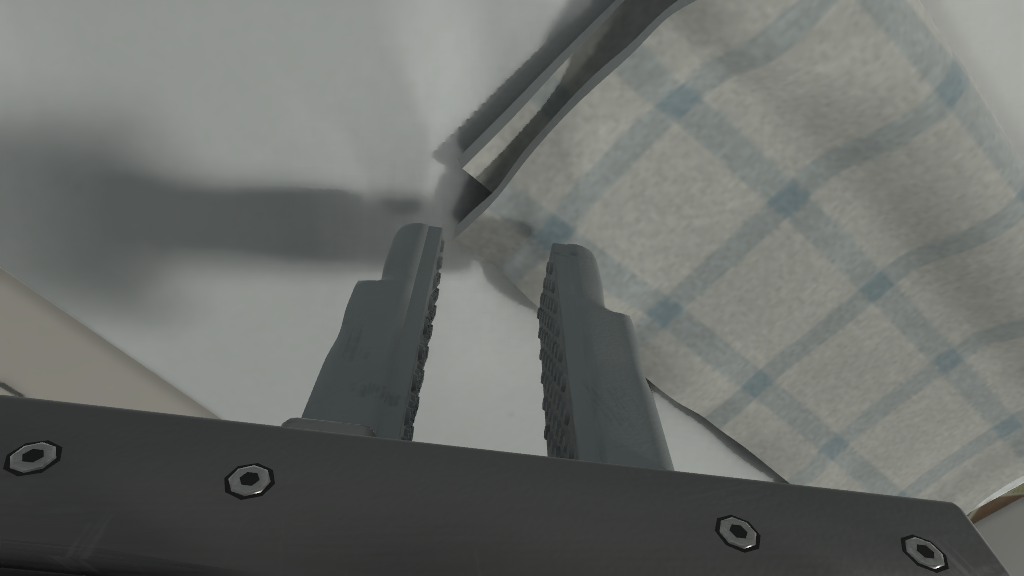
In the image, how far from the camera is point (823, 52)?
0.144 metres

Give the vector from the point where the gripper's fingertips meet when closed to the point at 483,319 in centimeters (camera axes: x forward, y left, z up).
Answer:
(3.0, 0.3, -1.3)

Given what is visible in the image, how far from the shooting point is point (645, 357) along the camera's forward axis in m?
0.194

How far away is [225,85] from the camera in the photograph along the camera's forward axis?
15.4 centimetres

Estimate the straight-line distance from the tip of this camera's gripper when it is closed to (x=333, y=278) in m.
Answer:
0.046

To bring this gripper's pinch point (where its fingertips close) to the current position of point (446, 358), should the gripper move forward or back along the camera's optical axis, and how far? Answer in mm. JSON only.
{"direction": "forward", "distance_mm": 35}

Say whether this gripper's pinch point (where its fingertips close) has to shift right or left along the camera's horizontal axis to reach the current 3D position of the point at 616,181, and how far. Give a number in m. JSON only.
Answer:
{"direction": "right", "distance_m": 0.030}

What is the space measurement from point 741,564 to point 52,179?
0.545ft

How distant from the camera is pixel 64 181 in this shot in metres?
0.159

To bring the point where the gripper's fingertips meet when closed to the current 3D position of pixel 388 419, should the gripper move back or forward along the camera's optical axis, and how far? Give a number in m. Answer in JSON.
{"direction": "back", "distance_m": 0.065}

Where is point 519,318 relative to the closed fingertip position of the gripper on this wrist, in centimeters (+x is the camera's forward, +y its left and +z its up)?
(3.1, -0.7, -1.3)

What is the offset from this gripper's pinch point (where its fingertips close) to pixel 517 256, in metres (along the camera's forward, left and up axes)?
(0.012, -0.006, 0.004)

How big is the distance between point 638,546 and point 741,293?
133mm

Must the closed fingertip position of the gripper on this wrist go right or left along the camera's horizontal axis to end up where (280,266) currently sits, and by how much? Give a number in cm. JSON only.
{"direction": "left", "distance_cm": 5.5}

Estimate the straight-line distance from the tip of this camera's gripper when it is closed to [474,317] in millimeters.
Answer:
32

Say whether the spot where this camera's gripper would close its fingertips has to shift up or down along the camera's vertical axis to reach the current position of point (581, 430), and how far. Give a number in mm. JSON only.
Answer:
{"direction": "down", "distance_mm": 25}

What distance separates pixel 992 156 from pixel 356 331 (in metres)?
0.156

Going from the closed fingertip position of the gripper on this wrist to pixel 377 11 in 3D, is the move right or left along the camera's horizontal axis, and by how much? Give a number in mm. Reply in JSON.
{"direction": "left", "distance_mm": 25}

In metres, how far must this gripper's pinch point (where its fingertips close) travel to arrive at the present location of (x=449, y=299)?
0.029

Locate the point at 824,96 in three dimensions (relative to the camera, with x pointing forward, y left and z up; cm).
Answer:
(15.6, -7.1, 4.3)
